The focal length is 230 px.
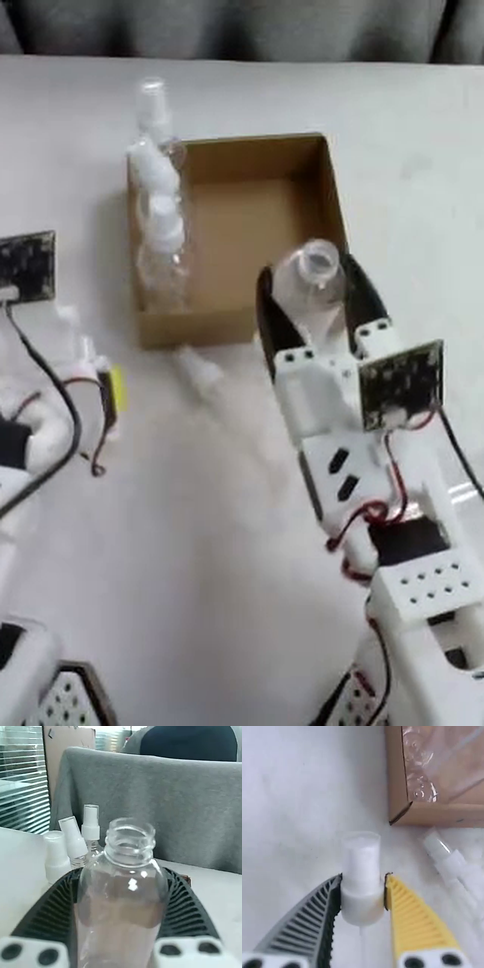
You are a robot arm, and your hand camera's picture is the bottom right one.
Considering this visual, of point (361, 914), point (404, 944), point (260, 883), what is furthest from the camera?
point (260, 883)

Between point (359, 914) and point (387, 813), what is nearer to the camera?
point (359, 914)

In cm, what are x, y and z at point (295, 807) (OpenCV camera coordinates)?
(-6.1, -3.5, 20.6)

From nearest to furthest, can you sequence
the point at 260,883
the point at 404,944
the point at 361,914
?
the point at 404,944 < the point at 361,914 < the point at 260,883

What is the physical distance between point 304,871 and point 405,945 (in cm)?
12.9

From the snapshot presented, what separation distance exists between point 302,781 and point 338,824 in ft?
0.171

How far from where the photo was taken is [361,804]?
21.4cm

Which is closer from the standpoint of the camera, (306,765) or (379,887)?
(379,887)

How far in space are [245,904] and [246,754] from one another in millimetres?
135

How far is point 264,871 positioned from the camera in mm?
192

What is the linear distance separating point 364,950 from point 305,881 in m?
0.076

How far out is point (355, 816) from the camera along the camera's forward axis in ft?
0.690

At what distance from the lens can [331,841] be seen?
0.670ft

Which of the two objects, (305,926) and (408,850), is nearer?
(305,926)

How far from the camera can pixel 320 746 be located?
221 mm

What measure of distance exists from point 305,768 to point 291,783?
0.020 meters

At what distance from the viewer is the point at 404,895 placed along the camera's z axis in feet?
0.383

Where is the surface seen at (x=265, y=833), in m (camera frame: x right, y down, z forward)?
(-0.084, -0.012, 0.199)

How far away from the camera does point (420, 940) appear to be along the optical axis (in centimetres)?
8.8

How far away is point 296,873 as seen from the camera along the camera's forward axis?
194 mm

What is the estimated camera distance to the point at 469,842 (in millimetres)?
226

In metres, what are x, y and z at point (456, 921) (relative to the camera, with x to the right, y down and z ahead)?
(0.087, 0.069, 0.208)
